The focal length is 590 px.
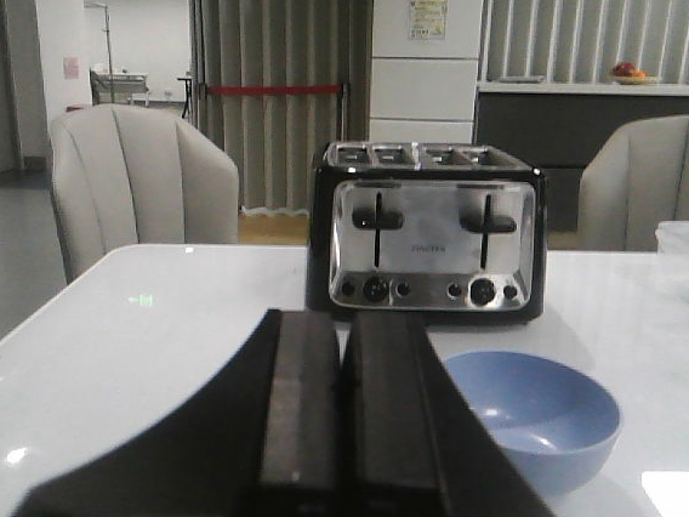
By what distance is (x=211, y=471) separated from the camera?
0.069m

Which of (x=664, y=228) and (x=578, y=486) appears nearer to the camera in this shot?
(x=578, y=486)

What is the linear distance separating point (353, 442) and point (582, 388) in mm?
424

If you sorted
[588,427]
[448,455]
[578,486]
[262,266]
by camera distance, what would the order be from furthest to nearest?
1. [262,266]
2. [588,427]
3. [578,486]
4. [448,455]

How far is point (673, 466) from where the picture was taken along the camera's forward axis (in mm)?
448

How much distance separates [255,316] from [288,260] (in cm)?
20.5

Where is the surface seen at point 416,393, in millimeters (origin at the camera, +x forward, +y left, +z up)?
(90, -11, -20)

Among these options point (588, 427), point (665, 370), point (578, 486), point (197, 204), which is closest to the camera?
point (578, 486)

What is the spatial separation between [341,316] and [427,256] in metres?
0.114

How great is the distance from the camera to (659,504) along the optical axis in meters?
0.410

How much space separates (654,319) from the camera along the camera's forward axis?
700 millimetres

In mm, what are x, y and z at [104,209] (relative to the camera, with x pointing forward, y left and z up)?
(1394, 561, 116)

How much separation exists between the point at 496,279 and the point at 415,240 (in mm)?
98

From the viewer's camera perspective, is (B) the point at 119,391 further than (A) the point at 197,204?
No

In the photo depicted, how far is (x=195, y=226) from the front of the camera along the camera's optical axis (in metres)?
1.589

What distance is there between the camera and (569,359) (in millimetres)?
603

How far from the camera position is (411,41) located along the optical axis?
313.5 cm

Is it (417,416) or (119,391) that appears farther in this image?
(119,391)

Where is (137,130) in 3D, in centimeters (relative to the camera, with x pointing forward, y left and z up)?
(149.3, 52.3, 32.4)

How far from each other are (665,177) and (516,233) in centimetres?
122.7

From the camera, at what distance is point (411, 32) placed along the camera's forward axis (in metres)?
3.118

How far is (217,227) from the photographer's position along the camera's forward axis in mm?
1588

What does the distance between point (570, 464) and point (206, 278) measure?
54.6 centimetres
